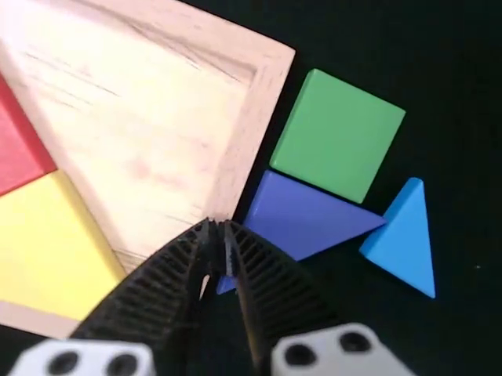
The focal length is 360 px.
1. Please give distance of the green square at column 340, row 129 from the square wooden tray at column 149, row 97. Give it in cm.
6.5 centimeters.
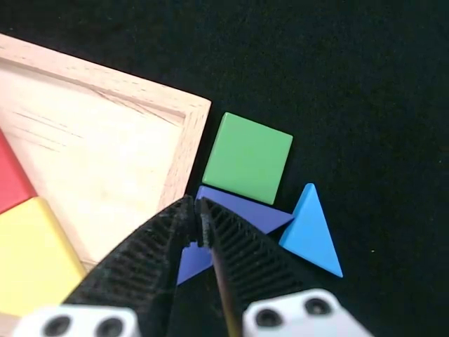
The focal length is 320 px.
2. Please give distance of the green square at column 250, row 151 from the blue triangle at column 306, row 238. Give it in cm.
5.0 centimeters.
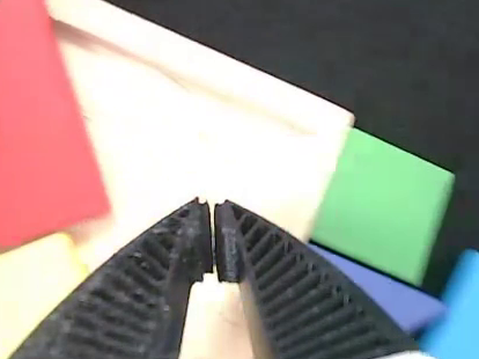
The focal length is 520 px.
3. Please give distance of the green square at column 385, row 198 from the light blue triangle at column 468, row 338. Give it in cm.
4.6 centimeters.
